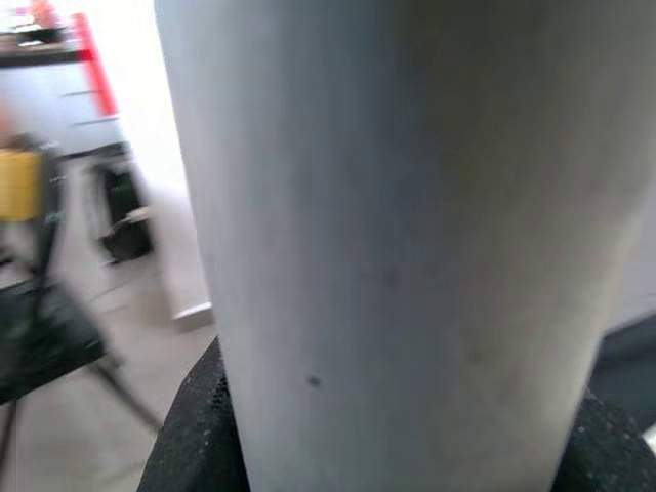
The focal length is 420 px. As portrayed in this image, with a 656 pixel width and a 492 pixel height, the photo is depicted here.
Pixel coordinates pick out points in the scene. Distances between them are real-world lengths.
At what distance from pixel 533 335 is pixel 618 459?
0.090 feet

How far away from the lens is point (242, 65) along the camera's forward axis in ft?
0.141

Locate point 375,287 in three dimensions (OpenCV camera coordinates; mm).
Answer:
(5, 5, 47)

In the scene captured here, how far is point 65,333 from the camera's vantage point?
83.6 cm

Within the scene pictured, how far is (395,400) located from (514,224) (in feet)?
0.088

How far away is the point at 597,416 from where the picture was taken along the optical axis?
0.065m

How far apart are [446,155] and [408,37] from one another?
12 millimetres

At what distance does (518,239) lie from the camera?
46 millimetres

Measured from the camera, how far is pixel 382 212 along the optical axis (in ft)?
0.145

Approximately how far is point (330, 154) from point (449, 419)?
0.126 feet

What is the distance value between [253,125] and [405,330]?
0.029 m

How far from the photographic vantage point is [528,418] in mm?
58

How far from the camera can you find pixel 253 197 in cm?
4.9

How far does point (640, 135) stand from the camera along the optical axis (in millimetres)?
44

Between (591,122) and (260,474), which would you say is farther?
(260,474)

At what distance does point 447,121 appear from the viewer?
4.1 centimetres

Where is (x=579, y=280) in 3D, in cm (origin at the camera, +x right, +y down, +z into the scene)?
(3.0, 0.4, 5.0)

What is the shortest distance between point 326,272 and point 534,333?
0.089 feet

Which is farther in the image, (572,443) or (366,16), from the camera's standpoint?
(572,443)

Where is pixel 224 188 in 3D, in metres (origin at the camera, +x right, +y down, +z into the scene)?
(-0.014, -0.007, 0.051)
